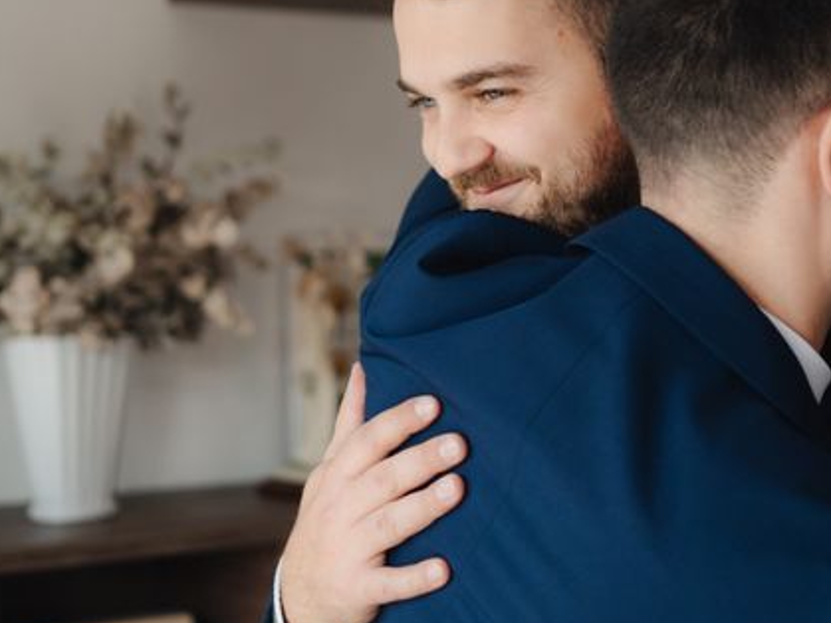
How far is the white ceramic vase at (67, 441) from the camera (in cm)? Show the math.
Edges: (68, 335), (68, 524)
True size: about 29.8 cm
Size in pixels = 524 - 335 = 189 px
Focal length: about 1890 px
Depth = focal length * true size / size in pixels = 1890 * 29.8 / 189 = 298.0 cm
